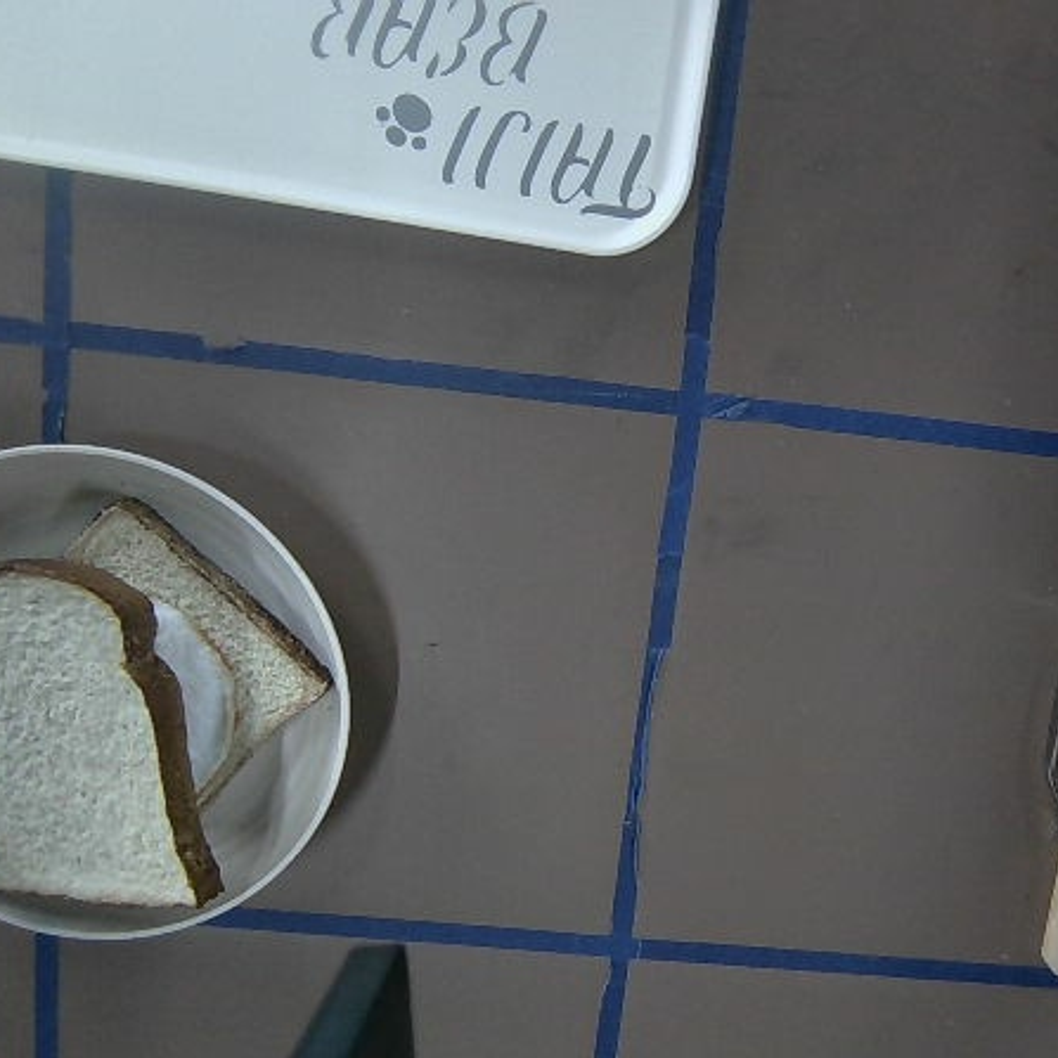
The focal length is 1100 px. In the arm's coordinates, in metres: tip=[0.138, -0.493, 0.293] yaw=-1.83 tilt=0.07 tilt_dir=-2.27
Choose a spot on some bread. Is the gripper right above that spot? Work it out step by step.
Bread: pixel (53, 704)
Spot straight below the gripper: (642, 609)
Error right in the picture ≈ -0.218 m
Error up in the picture ≈ -0.020 m
Picture right, in the arm's axes = (cos(yaw), sin(yaw)) = (cos(-1.83), sin(-1.83)) = (-0.256, -0.967)
Picture up, in the arm's axes = (-sin(yaw), cos(yaw)) = (0.967, -0.256)
Move = error right · picture right + error up · picture up = -0.218 · (-0.256, -0.967) + (-0.020) · (0.967, -0.256) = (0.036, 0.216) m
Target = tip + move = (0.138, -0.493) + (0.036, 0.216) = (0.174, -0.277) m
Length of the move = √(0.036² + 0.216²) = 0.219 m
Lined up (within 0.02 m)? 0.219 ≥ 0.02, so no
